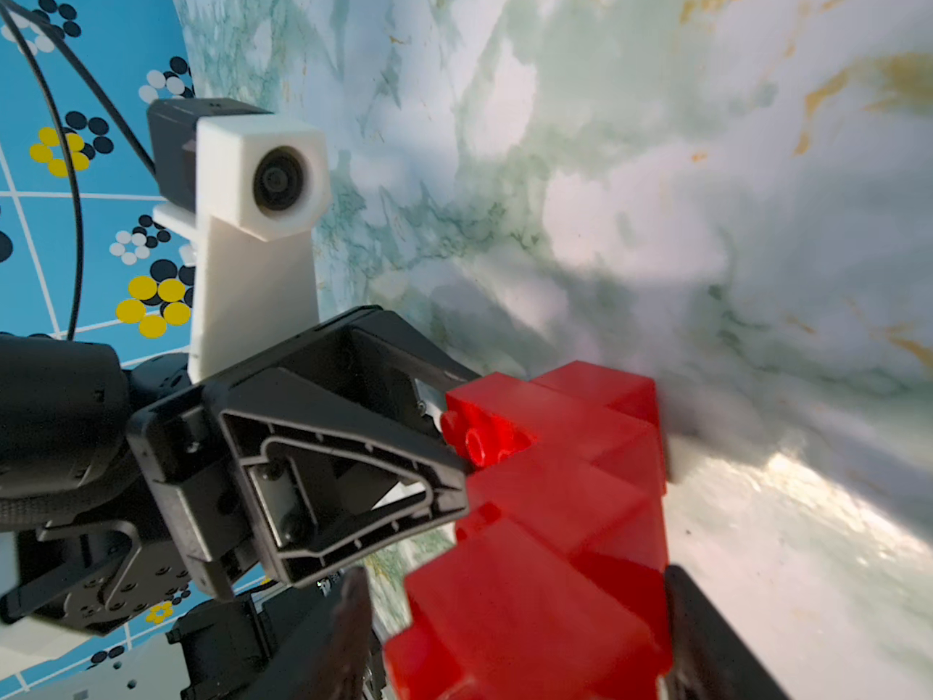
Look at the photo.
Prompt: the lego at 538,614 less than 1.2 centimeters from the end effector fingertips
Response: No.

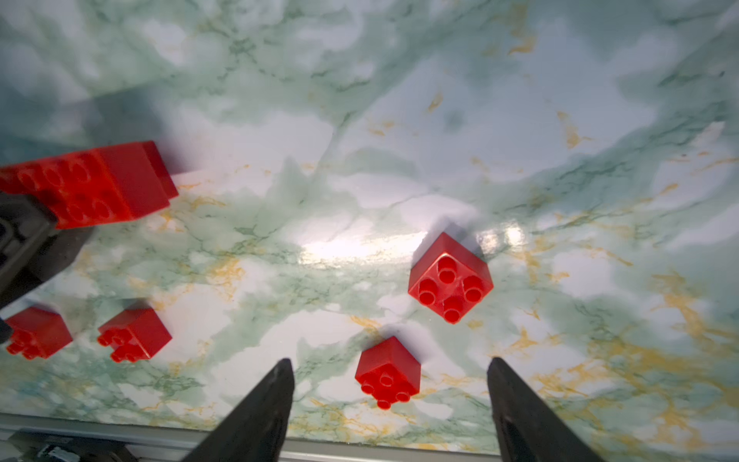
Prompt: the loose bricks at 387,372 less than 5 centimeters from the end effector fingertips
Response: No.

